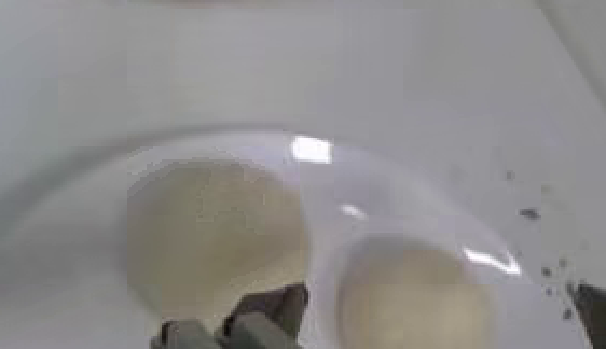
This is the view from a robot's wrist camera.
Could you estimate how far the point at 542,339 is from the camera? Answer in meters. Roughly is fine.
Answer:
Roughly 0.38 m.
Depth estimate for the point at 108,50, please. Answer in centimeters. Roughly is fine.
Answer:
The depth is 38 cm.
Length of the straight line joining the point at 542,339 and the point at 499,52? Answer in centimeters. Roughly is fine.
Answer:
approx 22 cm
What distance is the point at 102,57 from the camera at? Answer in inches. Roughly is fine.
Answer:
The camera is 15 in from the point at 102,57.
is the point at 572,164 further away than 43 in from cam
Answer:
no
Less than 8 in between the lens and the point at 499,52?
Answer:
no
